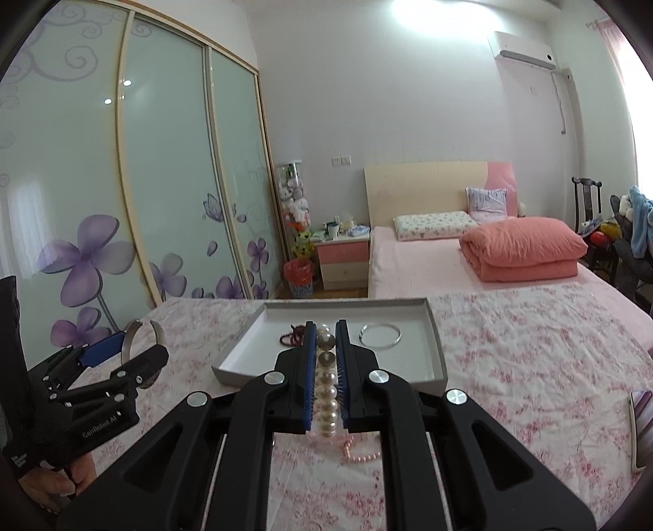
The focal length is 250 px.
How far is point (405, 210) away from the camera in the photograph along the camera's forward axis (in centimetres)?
214.2

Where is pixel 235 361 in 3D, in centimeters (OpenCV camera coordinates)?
(-15.3, 16.2, 38.4)

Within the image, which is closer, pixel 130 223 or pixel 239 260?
pixel 130 223

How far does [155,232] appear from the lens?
3.345 feet

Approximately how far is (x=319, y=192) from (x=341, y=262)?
2.346ft

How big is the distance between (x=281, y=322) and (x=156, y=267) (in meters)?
0.92

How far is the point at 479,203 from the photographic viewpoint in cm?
185.0

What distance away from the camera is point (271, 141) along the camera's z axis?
7.268 ft

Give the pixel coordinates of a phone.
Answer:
(643,428)

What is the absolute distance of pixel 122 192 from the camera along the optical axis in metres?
0.77

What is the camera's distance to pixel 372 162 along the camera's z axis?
2.13m

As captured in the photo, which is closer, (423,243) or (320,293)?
(423,243)

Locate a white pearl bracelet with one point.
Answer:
(326,391)

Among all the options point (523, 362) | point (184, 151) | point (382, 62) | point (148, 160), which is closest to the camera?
point (523, 362)

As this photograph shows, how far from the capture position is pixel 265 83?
199.5cm

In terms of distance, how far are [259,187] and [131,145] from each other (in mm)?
1321

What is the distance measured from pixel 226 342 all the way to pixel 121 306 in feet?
2.35

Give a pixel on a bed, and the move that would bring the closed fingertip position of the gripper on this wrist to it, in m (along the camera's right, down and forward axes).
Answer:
(422, 262), offset (0.566, -0.054, 1.289)

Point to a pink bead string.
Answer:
(359, 453)

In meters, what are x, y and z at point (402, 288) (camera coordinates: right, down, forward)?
(0.369, 0.113, 1.187)

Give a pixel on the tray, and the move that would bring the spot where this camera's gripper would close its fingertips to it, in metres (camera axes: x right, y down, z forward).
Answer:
(436,351), offset (0.157, 0.087, 0.192)

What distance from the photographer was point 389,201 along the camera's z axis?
7.062ft
